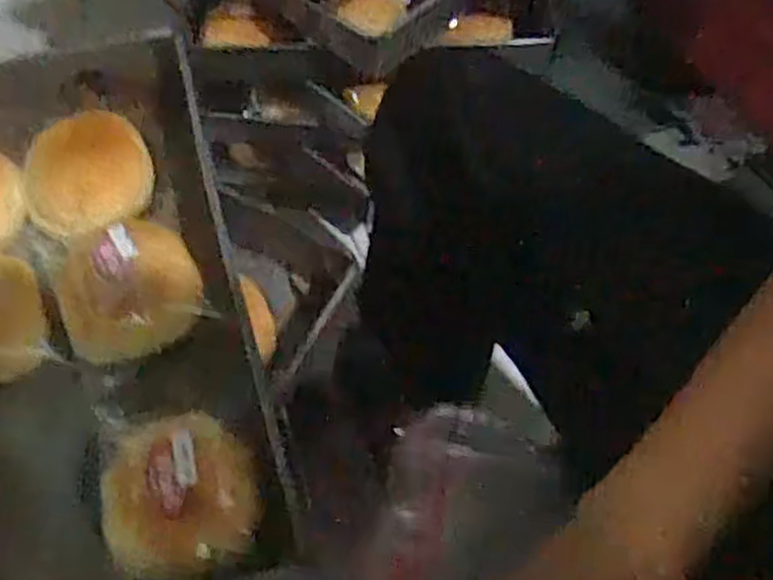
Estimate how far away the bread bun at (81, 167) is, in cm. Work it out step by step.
Edges: (83, 110), (82, 238)
True size ~ 9.5 cm
Size in the image = sqrt((83 - 82)**2 + (238 - 110)**2) = 128 px
Focal length ~ 780 px
Distance = focal length * true size / size in the image = 780 * 9.5 / 128 = 57.9 cm
